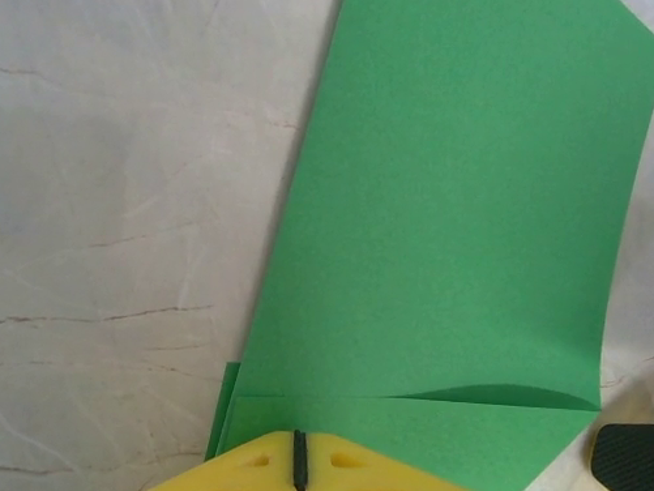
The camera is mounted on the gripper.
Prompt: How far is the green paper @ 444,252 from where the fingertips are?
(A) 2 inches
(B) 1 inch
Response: (A)

